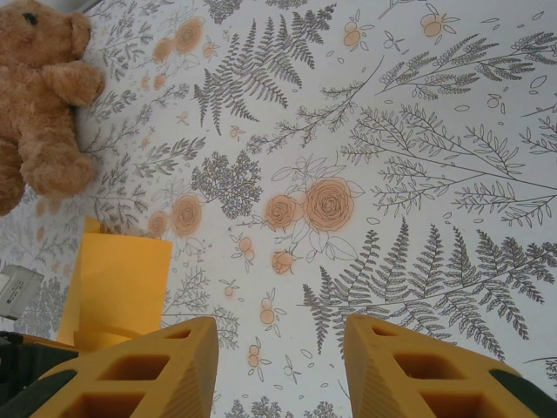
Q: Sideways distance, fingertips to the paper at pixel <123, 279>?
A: I'd say 162 mm to the left.
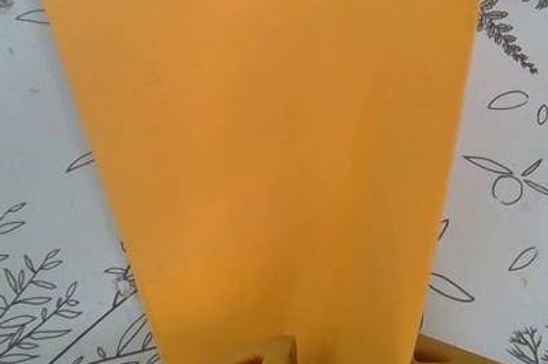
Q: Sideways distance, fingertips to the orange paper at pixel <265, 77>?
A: I'd say 15 mm to the left.
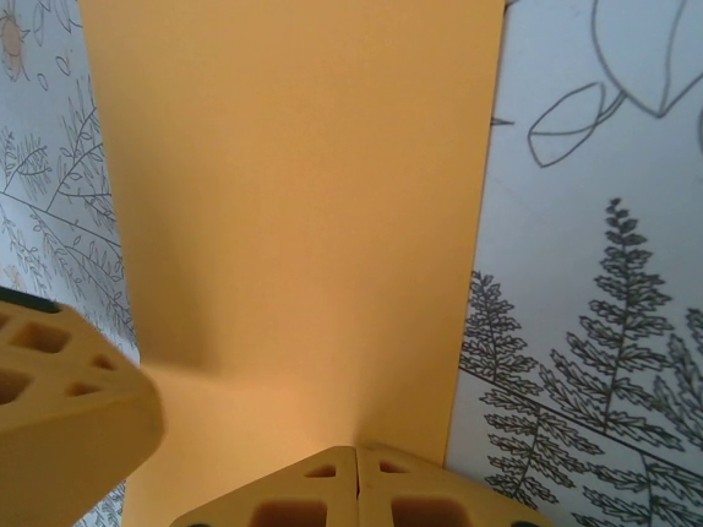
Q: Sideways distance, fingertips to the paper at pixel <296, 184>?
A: I'd say 11 mm to the left.
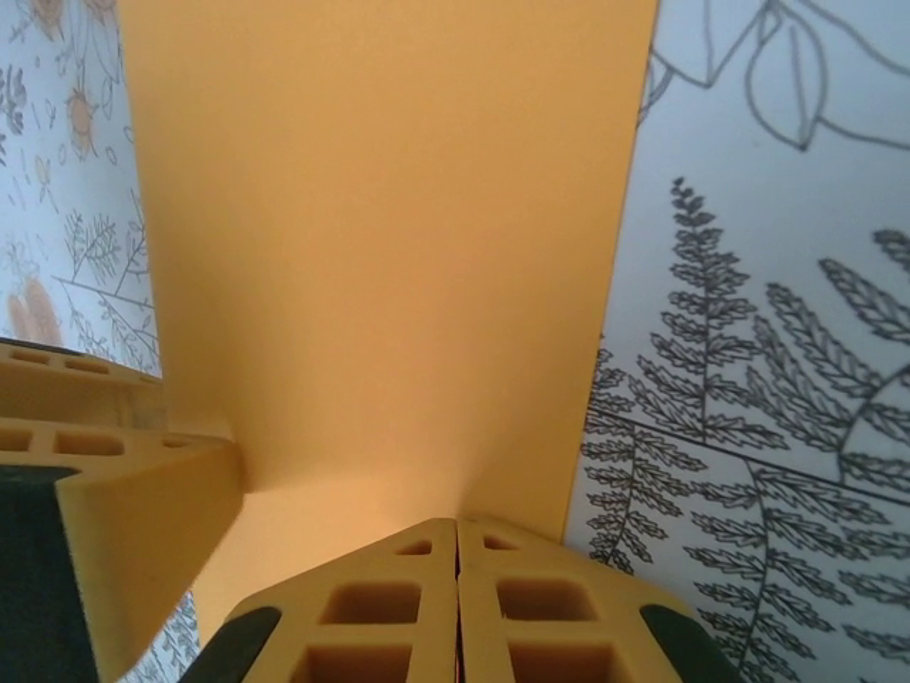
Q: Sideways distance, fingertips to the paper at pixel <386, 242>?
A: I'd say 11 mm to the left.
